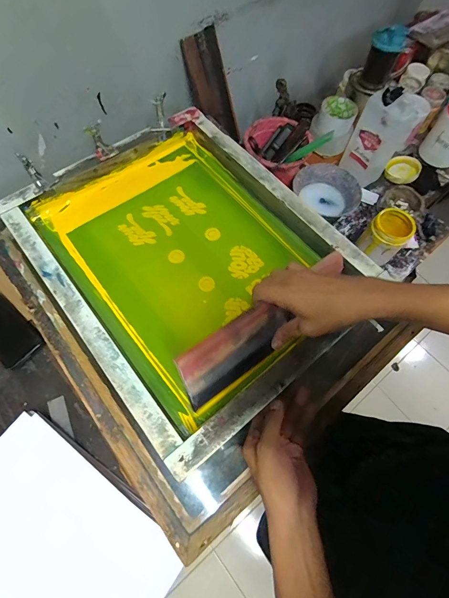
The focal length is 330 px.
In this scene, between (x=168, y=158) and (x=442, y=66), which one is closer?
(x=168, y=158)

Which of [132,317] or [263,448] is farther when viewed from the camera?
[132,317]

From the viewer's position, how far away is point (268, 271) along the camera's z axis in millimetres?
536

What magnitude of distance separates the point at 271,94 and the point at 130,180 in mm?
562

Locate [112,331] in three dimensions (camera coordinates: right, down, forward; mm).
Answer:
(-167, 48, 481)

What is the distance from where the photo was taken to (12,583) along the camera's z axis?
48.2 centimetres

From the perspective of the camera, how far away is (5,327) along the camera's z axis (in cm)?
64.2

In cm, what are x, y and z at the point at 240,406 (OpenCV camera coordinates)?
(1.9, 13.2, 40.1)

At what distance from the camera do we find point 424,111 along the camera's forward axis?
787mm

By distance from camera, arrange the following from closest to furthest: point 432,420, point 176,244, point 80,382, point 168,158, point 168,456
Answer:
1. point 168,456
2. point 80,382
3. point 176,244
4. point 168,158
5. point 432,420

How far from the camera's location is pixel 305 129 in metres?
0.726

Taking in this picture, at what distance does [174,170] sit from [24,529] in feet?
2.209

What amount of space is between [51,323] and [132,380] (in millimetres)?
186

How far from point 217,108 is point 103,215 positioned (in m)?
0.397

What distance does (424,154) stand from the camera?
2.827 feet

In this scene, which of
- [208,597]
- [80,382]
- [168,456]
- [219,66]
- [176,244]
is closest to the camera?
[168,456]

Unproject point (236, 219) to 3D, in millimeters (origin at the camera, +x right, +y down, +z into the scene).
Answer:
(20, -142, 575)

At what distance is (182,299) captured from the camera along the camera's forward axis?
19.75 inches

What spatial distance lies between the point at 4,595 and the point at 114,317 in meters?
0.431

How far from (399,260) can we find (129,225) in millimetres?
594

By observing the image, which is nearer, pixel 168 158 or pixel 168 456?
pixel 168 456

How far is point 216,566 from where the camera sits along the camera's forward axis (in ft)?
3.737

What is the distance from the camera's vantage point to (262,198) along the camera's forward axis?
1.917 ft
